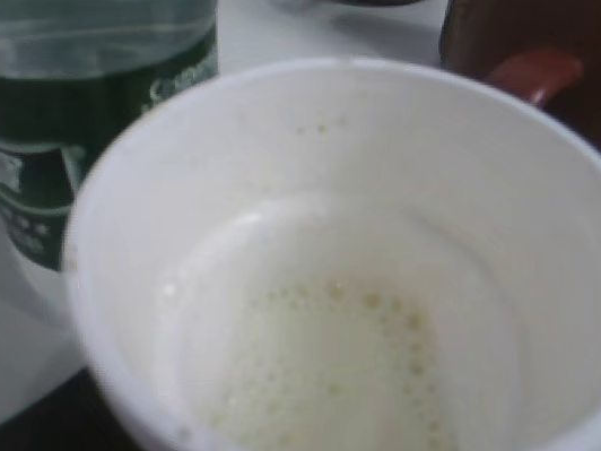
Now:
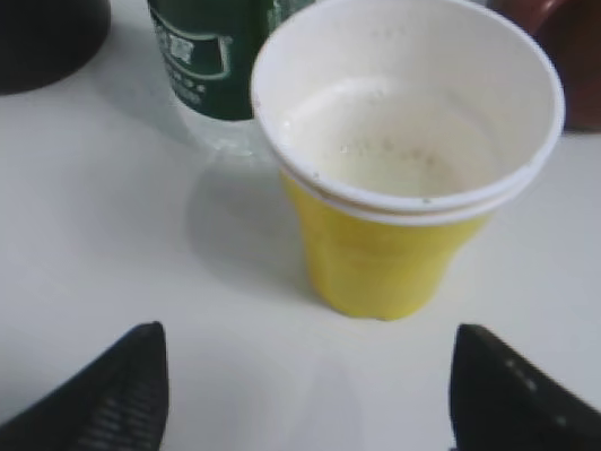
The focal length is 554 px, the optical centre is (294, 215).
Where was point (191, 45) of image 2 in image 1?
[19, 163]
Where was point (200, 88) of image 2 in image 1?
[41, 229]
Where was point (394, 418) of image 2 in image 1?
out of view
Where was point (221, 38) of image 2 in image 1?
[66, 150]
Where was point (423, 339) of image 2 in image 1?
out of view
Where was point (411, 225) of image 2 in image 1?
out of view
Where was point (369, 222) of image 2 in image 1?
out of view
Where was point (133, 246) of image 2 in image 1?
out of view
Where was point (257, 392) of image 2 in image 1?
out of view
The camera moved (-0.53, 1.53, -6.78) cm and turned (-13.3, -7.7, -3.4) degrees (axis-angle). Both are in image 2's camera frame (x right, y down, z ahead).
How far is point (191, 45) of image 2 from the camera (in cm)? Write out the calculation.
In image 1: (19, 163)
Lens distortion: small
With the camera's turn undone = (19, 163) rotated by (13.3, 7.7, 3.4) degrees = (102, 20)
Parallax in x = 102 - 191 = -89 px
Pixels from centre = 102 - 294 = -192 px
Depth = (focal length * move right - pixels from centre * move ahead) / parallax = (554 * (-0.53) - (-192) * (-6.78)) / (-89) = (-293.62 - 1301.76) / (-89) = -1595.38 / (-89) = 17.9 cm
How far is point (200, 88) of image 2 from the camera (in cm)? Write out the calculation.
In image 1: (41, 229)
Lens distortion: small
With the camera's turn undone = (41, 229) rotated by (13.3, 7.7, 3.4) degrees = (125, 89)
Parallax in x = 125 - 200 = -75 px
Pixels from centre = 125 - 294 = -169 px
Depth = (focal length * move right - pixels from centre * move ahead) / parallax = (554 * (-0.53) - (-169) * (-6.78)) / (-75) = (-293.62 - 1145.82) / (-75) = -1439.44 / (-75) = 19.2 cm
